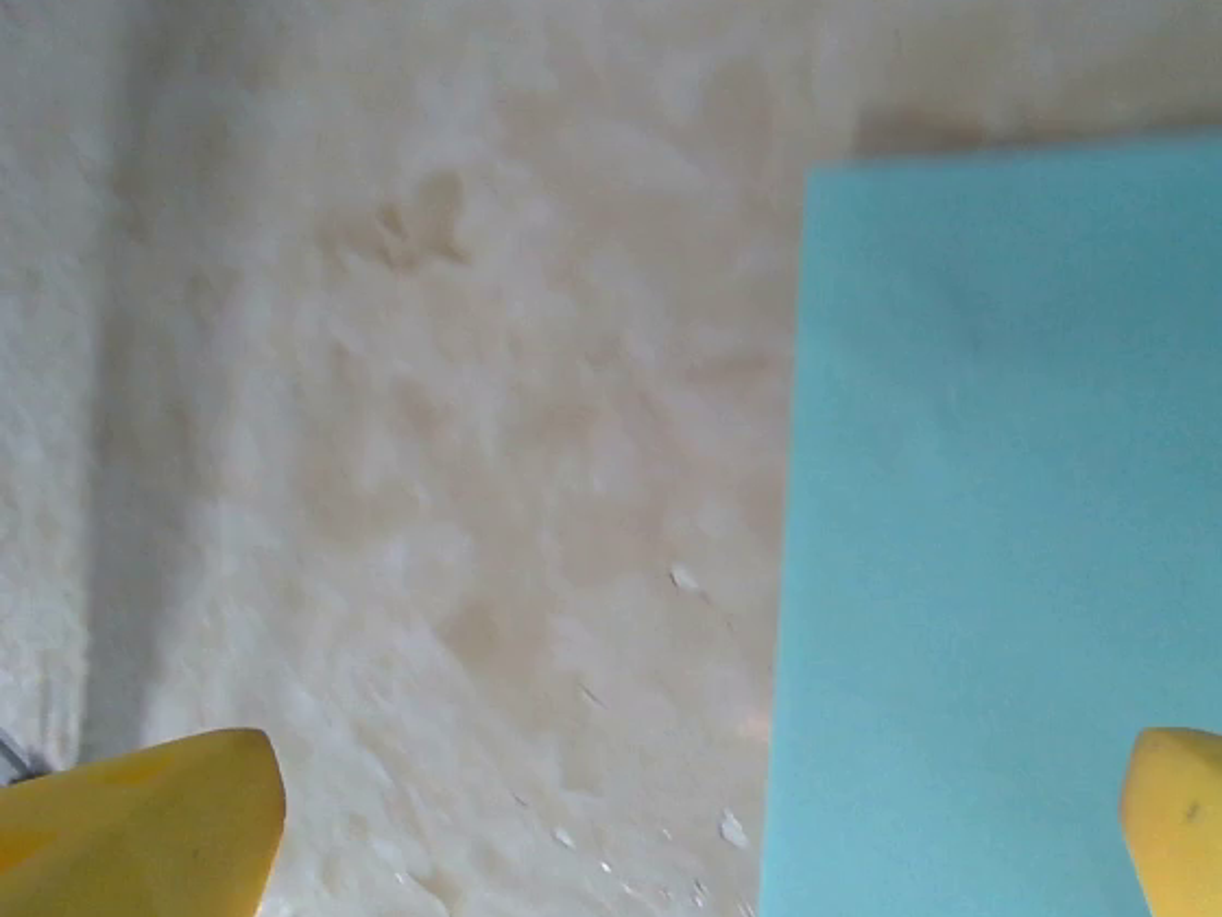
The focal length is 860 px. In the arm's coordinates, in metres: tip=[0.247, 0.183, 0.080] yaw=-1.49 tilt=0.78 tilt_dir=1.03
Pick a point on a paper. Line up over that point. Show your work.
Paper: at (1092, 549)
Going straight down, the gripper lands at: (964, 637)
Offset right in the picture ≈ 0.021 m
Offset up in the picture ≈ 0.017 m
Picture right, in the arm's axes = (cos(yaw), sin(yaw)) = (cos(-1.49), sin(-1.49)) = (0.081, -0.997)
Picture up, in the arm's axes = (-sin(yaw), cos(yaw)) = (0.997, 0.081)
Move = offset right · picture right + offset up · picture up = 0.021 · (0.081, -0.997) + 0.017 · (0.997, 0.081) = (0.019, -0.020) m
New position = tip + move = (0.247, 0.183) + (0.019, -0.020) = (0.266, 0.163) m
Length of the move = √(0.019² + (-0.020)²) = 0.028 m
Lined up already (within 0.02 m)? 0.028 ≥ 0.02, so no
